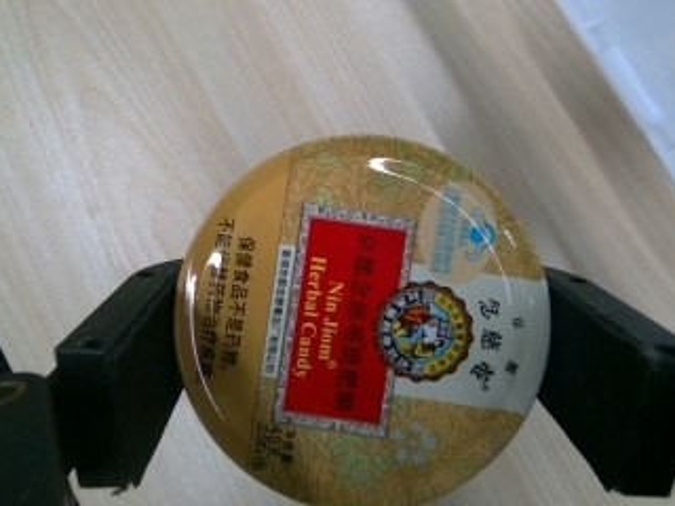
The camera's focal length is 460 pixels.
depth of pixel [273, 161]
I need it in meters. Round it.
0.07 m

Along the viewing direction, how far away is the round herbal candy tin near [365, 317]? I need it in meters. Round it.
0.07 m

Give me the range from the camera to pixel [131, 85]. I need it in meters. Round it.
0.16 m

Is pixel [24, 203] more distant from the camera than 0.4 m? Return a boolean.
false

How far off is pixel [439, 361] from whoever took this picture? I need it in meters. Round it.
0.07 m

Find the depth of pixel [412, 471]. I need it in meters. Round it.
0.07 m

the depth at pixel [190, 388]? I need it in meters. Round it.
0.07 m

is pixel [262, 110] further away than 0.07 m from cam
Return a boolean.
true

